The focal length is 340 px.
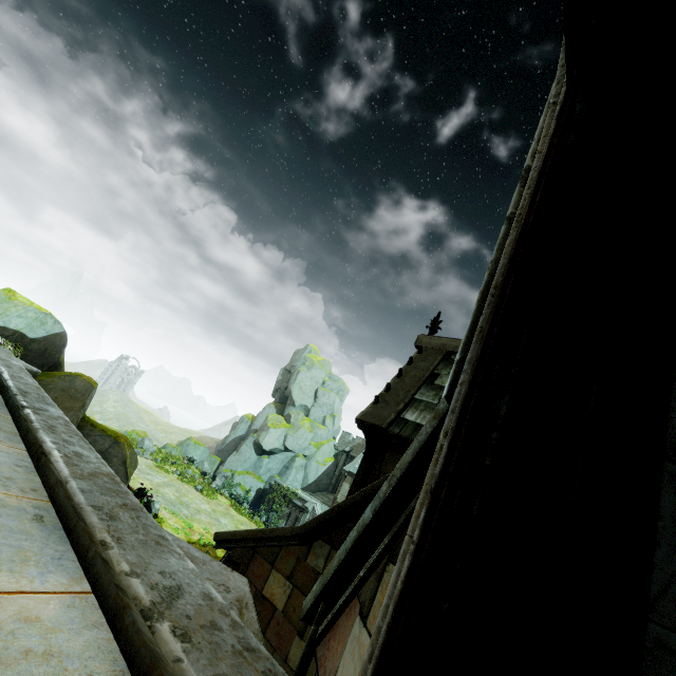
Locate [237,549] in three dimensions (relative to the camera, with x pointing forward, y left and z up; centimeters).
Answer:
(683, 204, -428)

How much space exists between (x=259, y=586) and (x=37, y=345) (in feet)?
44.1

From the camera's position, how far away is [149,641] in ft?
5.41

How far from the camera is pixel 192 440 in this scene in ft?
121

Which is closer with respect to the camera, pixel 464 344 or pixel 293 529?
pixel 464 344

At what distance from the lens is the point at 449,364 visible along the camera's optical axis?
27.8 ft

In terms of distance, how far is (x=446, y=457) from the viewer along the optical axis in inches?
27.1

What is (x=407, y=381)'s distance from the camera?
8164 millimetres

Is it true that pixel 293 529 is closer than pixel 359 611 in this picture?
No

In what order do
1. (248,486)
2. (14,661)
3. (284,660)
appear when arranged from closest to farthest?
(14,661), (284,660), (248,486)

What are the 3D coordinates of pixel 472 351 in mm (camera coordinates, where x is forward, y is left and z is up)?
(1086, -433, -42)

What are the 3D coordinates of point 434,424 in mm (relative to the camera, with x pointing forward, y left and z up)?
(1749, -500, -445)

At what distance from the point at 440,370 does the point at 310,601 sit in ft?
22.2

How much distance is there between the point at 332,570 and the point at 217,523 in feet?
84.3

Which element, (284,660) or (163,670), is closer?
(163,670)

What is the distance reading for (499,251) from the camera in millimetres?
2223

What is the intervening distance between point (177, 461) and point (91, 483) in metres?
34.1

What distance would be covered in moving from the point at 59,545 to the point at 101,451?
14.3 m

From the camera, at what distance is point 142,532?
8.65 ft

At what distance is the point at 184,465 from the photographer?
106 feet

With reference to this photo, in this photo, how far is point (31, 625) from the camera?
65.7 inches

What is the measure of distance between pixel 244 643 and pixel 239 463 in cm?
3732

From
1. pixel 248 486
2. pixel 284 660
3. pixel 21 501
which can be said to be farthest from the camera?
pixel 248 486
